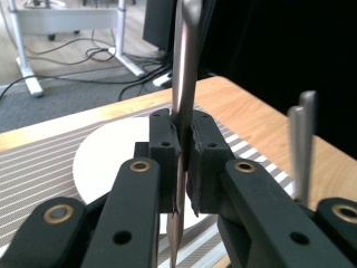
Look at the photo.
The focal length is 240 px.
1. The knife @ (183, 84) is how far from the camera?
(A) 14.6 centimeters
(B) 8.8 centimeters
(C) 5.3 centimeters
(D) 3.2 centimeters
B
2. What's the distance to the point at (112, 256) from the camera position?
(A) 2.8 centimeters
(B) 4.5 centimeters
B
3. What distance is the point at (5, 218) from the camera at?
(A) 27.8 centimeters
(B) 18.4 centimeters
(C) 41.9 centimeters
A
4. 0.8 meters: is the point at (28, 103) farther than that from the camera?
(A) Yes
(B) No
A
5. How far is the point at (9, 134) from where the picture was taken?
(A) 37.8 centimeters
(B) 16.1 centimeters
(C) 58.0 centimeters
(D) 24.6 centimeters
A
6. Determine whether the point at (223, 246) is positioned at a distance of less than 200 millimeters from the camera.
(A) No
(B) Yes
A
